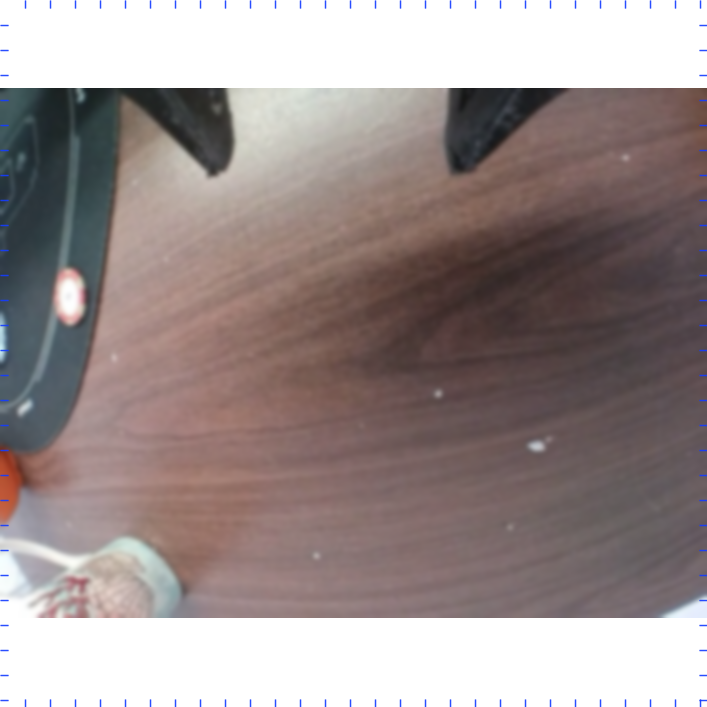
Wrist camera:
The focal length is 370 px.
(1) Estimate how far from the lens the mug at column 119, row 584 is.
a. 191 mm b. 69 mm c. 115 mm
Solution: a
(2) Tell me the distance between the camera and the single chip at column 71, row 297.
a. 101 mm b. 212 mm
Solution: b
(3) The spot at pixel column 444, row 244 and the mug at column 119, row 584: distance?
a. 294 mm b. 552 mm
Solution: a
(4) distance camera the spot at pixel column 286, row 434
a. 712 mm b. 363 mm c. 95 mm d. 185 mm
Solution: d
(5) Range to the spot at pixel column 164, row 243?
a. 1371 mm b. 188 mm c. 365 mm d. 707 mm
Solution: b
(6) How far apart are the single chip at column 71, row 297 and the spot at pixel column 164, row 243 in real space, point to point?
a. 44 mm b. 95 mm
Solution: b
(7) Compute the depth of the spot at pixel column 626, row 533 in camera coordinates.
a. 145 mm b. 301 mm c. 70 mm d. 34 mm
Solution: a
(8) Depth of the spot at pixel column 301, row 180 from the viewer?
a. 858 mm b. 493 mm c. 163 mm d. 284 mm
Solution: c
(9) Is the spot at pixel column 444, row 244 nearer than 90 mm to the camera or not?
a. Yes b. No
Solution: b
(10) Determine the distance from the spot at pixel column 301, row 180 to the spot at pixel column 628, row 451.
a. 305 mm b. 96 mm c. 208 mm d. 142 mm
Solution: c
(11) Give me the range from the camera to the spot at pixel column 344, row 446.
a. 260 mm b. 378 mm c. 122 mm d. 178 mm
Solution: d
